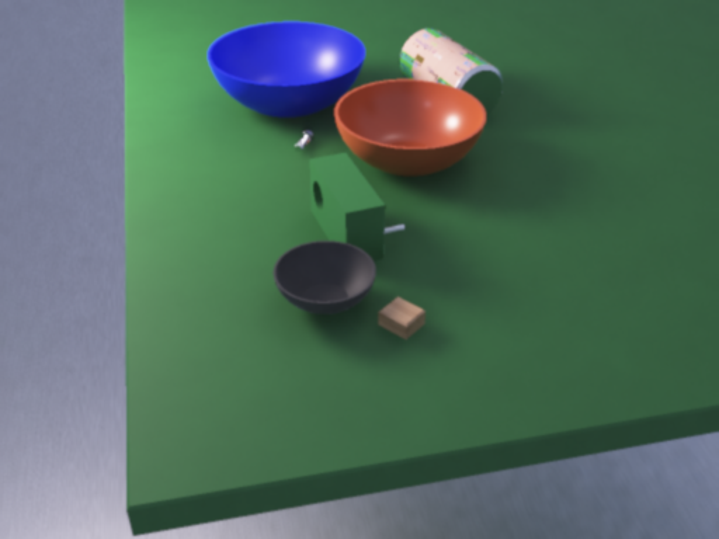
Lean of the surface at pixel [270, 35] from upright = 18 degrees
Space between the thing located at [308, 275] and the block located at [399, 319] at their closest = 16 mm
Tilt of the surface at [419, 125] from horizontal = 41 degrees
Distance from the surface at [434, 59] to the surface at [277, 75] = 195 mm
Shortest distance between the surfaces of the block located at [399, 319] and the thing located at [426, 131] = 173 mm
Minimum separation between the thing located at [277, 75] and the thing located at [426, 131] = 23 mm
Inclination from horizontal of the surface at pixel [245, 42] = 70 degrees
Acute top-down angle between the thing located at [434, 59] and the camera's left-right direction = 62 degrees
